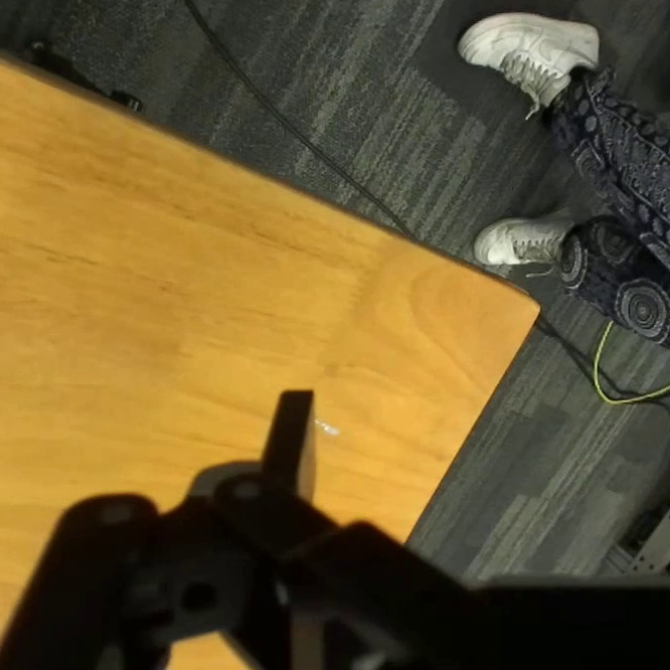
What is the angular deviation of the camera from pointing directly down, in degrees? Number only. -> 39
